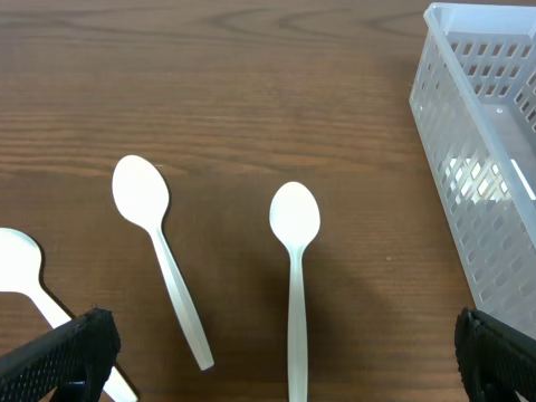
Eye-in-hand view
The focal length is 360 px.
If the white spoon located at (5, 251) is nudged a bit to the left in the camera view, does the horizontal gap between it and the white utensil located at (295, 221) shrink?
no
Which side of the white spoon located at (5, 251), right or left in the camera view, faces away from the white utensil located at (295, 221)?
left
To shove the white basket located at (523, 93) toward the middle of the image, which side of it do you press on, right or left?
right
